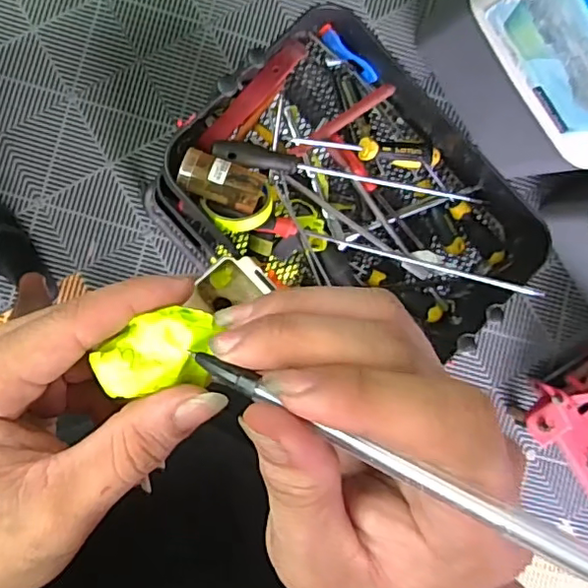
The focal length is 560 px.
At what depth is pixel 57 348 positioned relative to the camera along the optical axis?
0.177 meters

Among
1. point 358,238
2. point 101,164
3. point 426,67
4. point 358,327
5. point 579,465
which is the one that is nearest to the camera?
point 358,327

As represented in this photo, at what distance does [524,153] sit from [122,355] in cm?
141.5

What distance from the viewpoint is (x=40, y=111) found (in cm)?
124.9

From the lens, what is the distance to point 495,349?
5.359ft

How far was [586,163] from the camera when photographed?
128.0 cm

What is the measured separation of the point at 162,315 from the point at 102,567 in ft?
0.471

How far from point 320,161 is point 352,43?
152 millimetres

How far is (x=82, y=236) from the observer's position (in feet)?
4.321

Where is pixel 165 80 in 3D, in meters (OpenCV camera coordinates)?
(-0.330, -0.551, 1.321)

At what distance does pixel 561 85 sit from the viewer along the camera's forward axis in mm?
1152

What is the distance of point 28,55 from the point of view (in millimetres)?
1215

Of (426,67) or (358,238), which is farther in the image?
(426,67)

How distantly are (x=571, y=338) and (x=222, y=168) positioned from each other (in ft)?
4.310

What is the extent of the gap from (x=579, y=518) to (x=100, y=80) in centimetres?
169.7

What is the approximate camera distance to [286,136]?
2.327 feet

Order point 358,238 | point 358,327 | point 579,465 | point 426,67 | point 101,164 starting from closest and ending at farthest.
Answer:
point 358,327, point 358,238, point 101,164, point 426,67, point 579,465

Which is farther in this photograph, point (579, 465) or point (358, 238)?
point (579, 465)

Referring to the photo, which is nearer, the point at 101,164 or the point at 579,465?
the point at 101,164

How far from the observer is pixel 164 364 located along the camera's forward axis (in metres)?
0.186

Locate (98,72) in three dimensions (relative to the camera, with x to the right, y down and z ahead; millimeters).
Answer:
(-496, -566, 1275)

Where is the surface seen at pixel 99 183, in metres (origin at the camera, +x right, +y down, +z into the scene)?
(-0.494, -0.281, 1.307)
